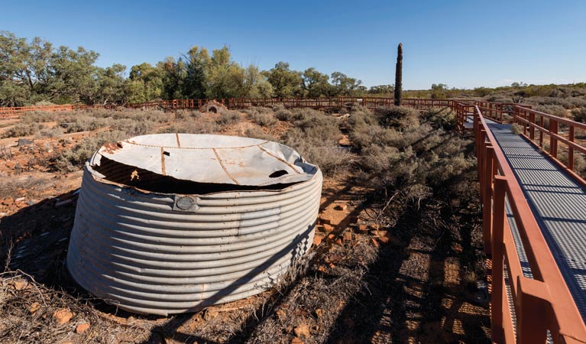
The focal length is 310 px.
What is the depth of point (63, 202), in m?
6.293
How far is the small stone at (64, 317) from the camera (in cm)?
323.2
